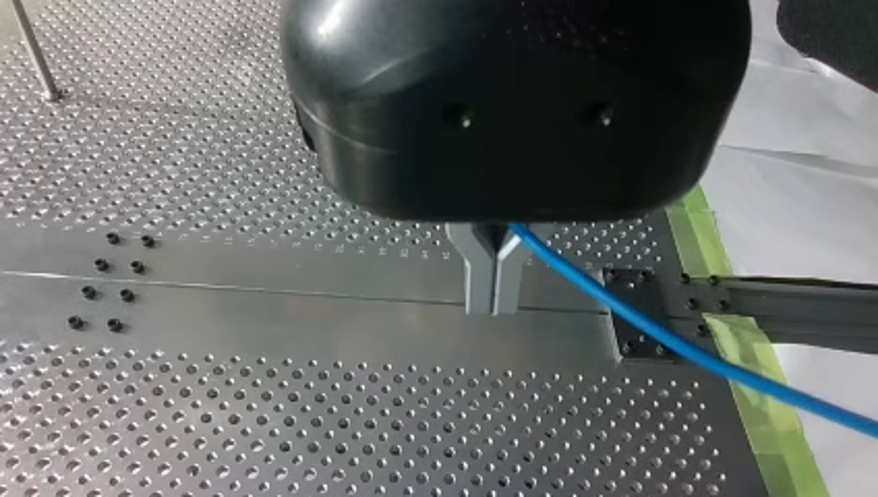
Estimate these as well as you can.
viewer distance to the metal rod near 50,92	662 millimetres
